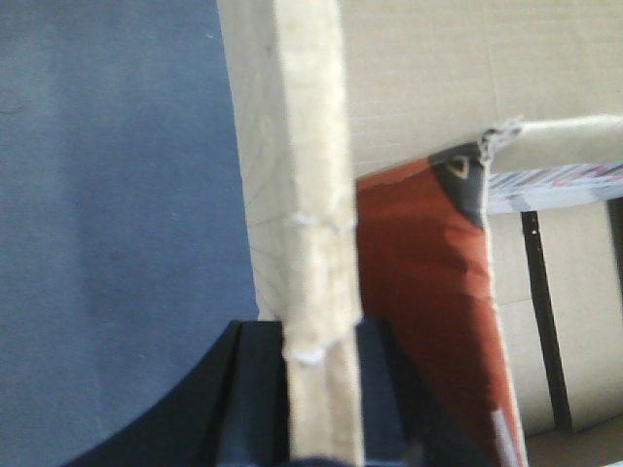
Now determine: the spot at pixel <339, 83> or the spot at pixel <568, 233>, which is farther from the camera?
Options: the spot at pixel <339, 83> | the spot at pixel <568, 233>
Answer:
the spot at pixel <568, 233>
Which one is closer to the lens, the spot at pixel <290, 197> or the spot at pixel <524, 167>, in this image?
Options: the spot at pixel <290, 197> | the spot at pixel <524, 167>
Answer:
the spot at pixel <290, 197>
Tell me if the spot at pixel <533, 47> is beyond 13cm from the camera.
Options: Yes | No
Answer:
Yes
